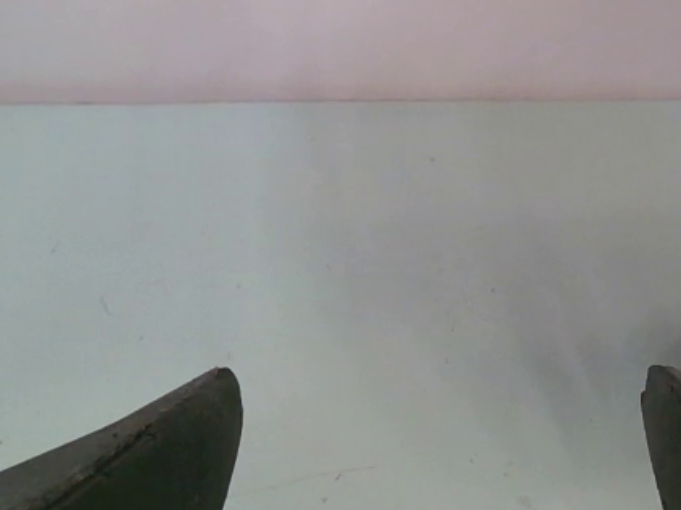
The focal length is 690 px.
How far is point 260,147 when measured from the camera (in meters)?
0.681

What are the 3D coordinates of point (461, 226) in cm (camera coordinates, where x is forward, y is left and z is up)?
(63.8, -11.3, 2.7)

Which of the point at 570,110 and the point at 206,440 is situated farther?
the point at 570,110

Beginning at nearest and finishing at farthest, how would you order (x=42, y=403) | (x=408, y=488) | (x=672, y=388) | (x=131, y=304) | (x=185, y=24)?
(x=672, y=388) < (x=408, y=488) < (x=42, y=403) < (x=131, y=304) < (x=185, y=24)

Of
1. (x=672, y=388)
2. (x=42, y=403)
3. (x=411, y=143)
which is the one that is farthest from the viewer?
(x=411, y=143)

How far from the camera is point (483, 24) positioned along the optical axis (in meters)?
0.674

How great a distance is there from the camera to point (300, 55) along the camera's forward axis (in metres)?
0.683

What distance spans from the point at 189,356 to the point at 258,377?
0.180 ft

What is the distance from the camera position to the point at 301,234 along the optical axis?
62.2cm

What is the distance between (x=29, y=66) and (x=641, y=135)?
1.983ft

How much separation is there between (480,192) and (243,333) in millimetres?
266

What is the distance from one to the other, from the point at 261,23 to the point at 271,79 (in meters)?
0.062

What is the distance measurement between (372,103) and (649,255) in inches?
12.58

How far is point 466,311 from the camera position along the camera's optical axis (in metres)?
0.583

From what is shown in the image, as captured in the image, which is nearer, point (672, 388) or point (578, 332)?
point (672, 388)

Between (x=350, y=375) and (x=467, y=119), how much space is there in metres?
0.324

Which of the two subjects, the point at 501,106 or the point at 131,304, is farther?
the point at 501,106

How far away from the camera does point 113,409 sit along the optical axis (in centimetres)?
51.9

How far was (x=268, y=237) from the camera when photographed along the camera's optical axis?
24.36 inches

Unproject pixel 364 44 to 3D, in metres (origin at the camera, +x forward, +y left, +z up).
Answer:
(0.681, -0.026, 0.201)

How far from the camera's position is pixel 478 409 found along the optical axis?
0.528 metres

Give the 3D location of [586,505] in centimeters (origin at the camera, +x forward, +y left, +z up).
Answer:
(48.4, -18.3, -18.7)

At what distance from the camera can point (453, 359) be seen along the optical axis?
55.4 centimetres
